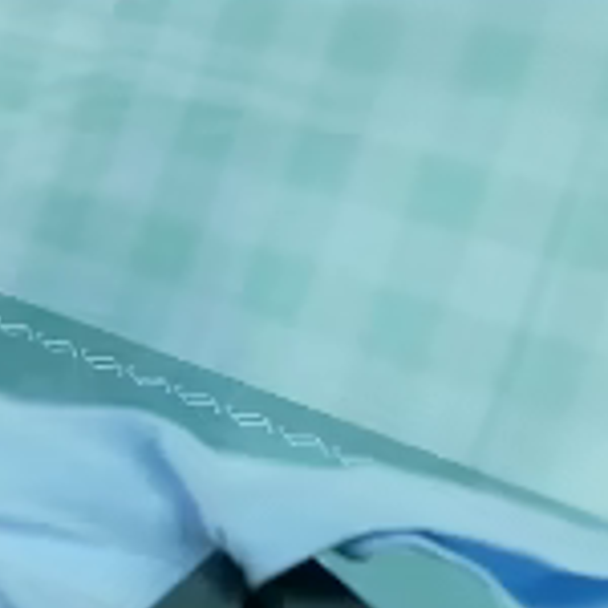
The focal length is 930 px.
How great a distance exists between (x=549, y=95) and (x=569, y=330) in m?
0.127

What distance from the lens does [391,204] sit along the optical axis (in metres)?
0.528

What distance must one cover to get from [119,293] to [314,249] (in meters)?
0.127

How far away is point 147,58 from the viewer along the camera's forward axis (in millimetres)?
593

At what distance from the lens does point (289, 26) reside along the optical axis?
1.863 ft

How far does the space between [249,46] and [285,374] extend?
20.1 cm

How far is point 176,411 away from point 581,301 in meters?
0.233

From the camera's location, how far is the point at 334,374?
0.521m

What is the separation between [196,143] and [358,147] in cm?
10.2

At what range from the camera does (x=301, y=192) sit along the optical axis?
54.6 centimetres

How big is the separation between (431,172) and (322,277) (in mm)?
83

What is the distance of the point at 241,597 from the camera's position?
157 millimetres

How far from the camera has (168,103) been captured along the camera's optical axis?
583mm

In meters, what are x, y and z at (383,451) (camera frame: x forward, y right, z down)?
(0.505, 0.043, 0.081)

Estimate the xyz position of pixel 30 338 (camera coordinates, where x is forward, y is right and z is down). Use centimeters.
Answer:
(58.7, -17.5, 2.2)

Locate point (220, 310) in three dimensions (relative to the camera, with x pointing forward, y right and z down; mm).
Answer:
(549, -49, 4)

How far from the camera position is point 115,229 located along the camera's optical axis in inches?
22.87

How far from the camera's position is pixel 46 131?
608 mm
